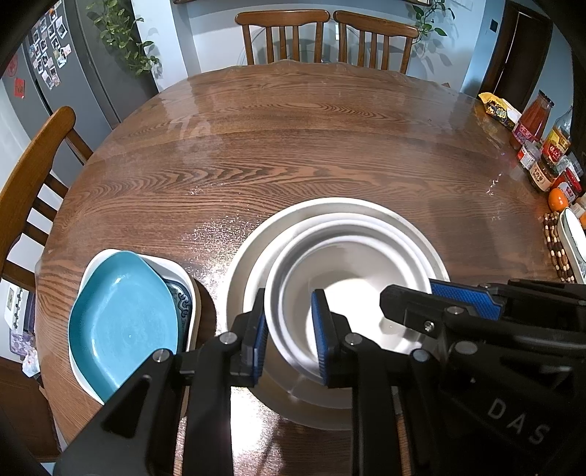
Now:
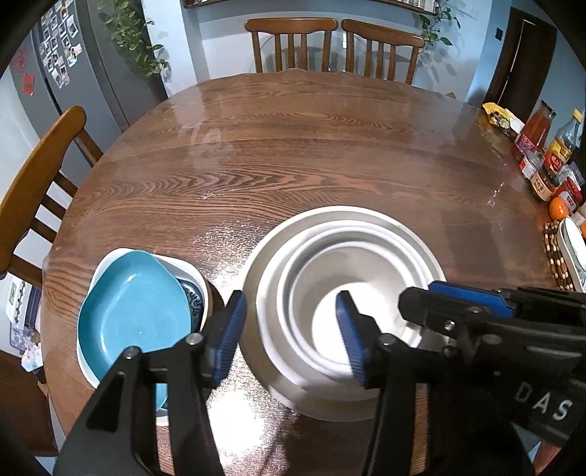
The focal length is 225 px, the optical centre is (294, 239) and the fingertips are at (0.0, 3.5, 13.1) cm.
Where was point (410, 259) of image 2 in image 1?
[409, 254]
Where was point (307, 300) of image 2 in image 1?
[300, 297]
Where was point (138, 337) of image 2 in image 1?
[129, 341]
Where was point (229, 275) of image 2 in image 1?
[217, 274]
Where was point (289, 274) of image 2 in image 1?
[280, 270]
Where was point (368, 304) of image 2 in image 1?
[361, 301]
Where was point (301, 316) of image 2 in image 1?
[294, 314]
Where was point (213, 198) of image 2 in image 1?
[201, 193]
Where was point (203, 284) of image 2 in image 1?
[190, 284]
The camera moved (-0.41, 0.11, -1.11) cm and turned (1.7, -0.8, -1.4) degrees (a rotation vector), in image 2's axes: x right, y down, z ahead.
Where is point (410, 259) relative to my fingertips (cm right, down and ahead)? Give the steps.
Match in image 1: (409, 254)
Lens distortion: too large to triangulate
Estimated depth ≈ 13.1 cm
Right of the camera ≈ 7.5 cm
Down from the camera ≈ 1.3 cm
Offset = (right, down, depth) − fingertips = (7.5, 1.3, 13.1) − (0.0, 3.5, 13.1) = (7.5, -2.2, 0.0) cm
Between the fingers? no
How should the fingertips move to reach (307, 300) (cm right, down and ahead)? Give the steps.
Match in image 1: (300, 297)
Lens distortion: small
With the camera's turn undone = (300, 297) rotated by (-1.7, 0.8, 1.4) degrees = (302, 304)
Parallax in x = 302 − 307 = -5 px, too small to triangulate
Estimated depth ≈ 14.6 cm
Right of the camera ≈ 0.9 cm
Down from the camera ≈ 4.1 cm
Offset = (right, down, depth) − fingertips = (0.9, 4.1, 14.6) − (0.0, 3.5, 13.1) = (0.9, 0.6, 1.5) cm
Between the fingers? maybe
